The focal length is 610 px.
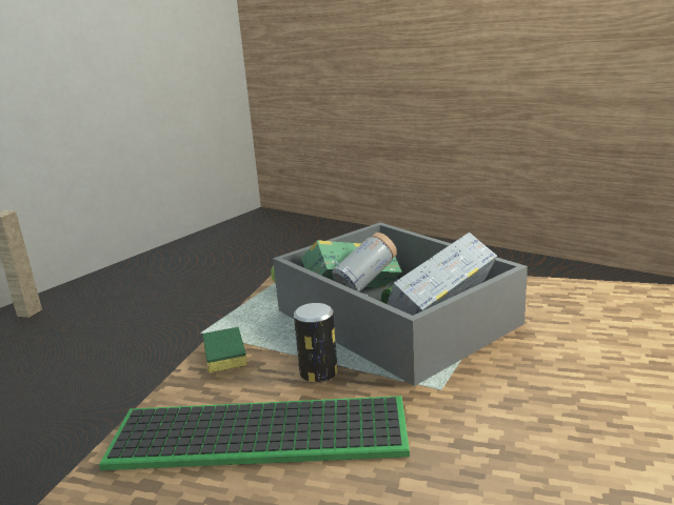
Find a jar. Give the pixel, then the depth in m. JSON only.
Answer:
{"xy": [364, 262], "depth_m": 1.166}

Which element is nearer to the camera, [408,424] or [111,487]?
[111,487]

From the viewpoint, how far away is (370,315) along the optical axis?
104.4 centimetres

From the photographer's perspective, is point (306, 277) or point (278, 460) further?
point (306, 277)

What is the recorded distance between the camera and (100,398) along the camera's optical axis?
2.60 m

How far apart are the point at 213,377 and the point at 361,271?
13.09 inches

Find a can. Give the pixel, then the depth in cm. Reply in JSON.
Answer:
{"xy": [316, 342], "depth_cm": 99.9}

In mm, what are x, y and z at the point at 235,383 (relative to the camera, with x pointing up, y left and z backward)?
(-225, 174, -1048)

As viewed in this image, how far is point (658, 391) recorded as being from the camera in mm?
945

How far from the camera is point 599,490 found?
0.76 metres

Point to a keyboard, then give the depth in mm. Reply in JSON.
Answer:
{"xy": [259, 433], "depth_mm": 890}

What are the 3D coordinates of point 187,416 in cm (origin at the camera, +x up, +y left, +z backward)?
(-25.3, 23.0, -94.5)

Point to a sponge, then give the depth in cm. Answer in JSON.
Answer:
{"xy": [224, 349], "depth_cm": 110.2}

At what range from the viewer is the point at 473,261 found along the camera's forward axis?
43.09 inches

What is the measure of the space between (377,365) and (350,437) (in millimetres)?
218

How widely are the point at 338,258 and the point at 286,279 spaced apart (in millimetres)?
113

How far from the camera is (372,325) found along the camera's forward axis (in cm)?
104.7

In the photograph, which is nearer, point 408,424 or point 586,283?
point 408,424

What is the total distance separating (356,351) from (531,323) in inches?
13.68

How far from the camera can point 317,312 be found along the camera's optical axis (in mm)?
1006

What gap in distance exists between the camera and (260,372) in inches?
42.27
